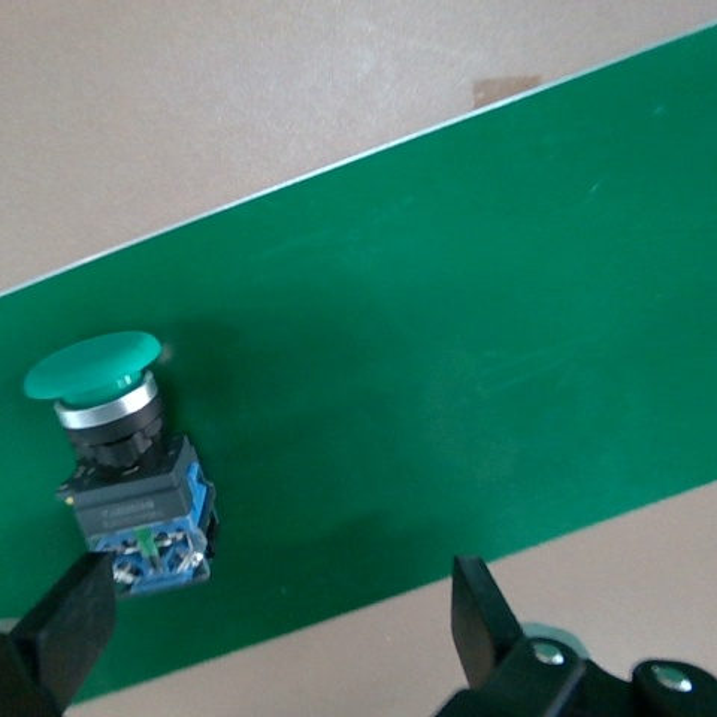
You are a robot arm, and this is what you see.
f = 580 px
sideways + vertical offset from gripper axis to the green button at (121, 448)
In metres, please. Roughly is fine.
Left 0.05 metres / up 0.03 metres.

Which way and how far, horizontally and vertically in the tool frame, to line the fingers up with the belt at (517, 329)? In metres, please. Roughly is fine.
Right 0.07 metres / up 0.07 metres.

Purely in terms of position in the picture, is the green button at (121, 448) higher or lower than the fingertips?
Higher.

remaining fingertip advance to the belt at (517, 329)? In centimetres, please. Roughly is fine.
Around 4 centimetres.

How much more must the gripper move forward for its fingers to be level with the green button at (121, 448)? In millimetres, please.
Around 12 millimetres.

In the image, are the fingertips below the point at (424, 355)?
Yes.

